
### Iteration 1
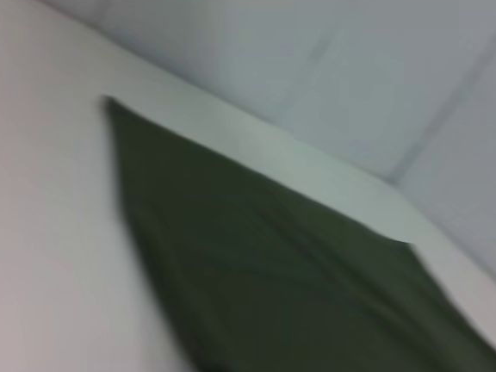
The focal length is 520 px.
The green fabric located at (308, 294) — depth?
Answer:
Approximately 487 mm.
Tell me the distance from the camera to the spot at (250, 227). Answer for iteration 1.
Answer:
Approximately 544 mm.

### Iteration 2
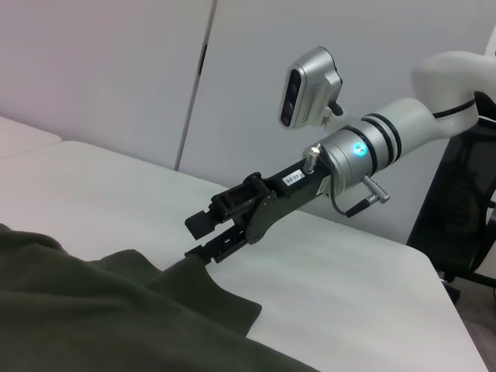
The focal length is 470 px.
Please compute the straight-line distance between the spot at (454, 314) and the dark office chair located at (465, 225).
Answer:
Approximately 1429 mm.
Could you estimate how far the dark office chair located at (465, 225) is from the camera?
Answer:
Approximately 1821 mm.
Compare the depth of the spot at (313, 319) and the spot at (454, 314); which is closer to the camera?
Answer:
The spot at (313, 319).
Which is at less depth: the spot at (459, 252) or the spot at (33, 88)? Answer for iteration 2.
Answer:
The spot at (33, 88).
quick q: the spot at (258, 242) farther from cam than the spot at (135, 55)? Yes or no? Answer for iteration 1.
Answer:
No.
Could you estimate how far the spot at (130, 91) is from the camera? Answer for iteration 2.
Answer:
Approximately 747 mm.
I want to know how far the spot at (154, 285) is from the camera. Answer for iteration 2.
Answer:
Approximately 364 mm.
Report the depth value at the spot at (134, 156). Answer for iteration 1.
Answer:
Approximately 531 mm.
